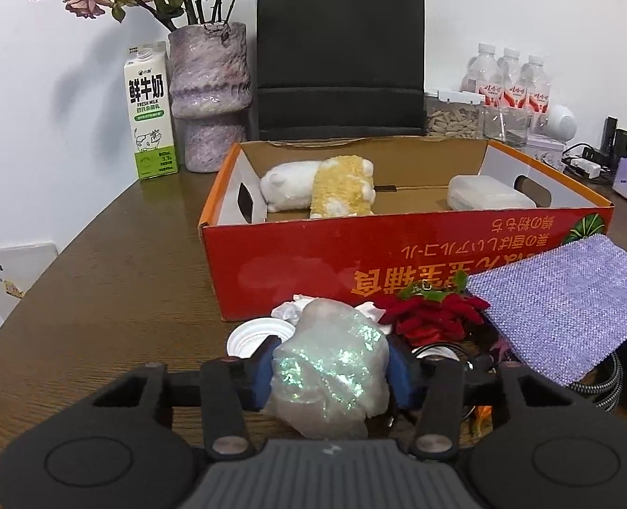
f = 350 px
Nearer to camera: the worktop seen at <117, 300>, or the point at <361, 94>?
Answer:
The worktop seen at <117, 300>.
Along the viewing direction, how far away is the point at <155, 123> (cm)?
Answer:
50.8 cm.
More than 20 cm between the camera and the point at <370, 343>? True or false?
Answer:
False.
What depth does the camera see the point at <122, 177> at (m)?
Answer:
0.646 m.
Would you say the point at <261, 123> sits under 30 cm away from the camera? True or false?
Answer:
False.
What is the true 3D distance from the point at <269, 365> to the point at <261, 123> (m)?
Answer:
0.459 m.
